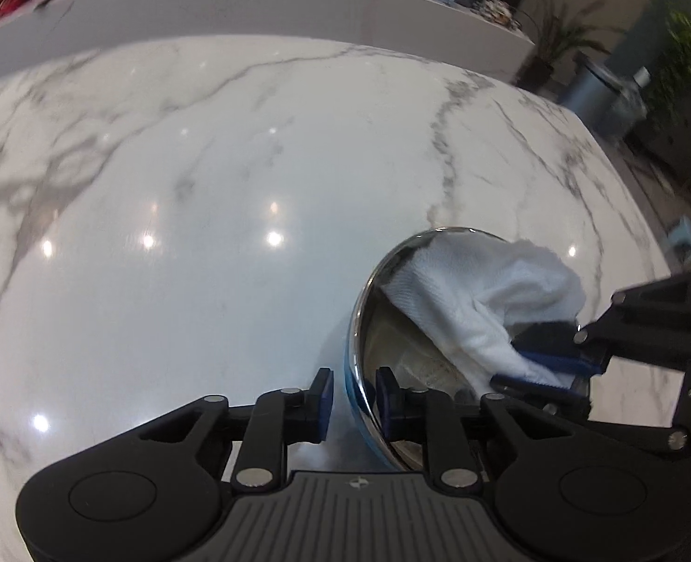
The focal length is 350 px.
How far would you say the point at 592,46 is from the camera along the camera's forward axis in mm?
978

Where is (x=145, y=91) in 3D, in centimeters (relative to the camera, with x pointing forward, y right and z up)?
(26.1, -19.6, 18.5)

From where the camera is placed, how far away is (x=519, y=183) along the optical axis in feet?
1.047

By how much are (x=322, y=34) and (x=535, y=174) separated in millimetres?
1144

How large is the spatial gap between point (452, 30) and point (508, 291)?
4.672 feet

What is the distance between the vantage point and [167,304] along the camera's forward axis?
0.596 feet

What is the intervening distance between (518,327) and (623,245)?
1.062 feet

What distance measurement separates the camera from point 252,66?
309 mm

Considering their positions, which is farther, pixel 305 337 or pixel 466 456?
pixel 305 337

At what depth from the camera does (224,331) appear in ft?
0.602

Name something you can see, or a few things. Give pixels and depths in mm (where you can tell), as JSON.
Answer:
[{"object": "long counter", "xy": [304, 14], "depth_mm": 996}, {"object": "bowl", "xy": [360, 319]}, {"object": "glossy desk", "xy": [210, 272], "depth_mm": 197}]

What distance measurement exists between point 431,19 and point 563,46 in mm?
720

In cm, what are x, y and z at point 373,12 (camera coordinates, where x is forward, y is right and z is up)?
(102.4, 9.7, 100.9)

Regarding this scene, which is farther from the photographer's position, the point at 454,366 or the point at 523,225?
the point at 523,225

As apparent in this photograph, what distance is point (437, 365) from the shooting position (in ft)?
0.563

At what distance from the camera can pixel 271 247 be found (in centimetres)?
21.5

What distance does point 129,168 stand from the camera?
21.8 cm

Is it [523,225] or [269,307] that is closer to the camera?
[269,307]
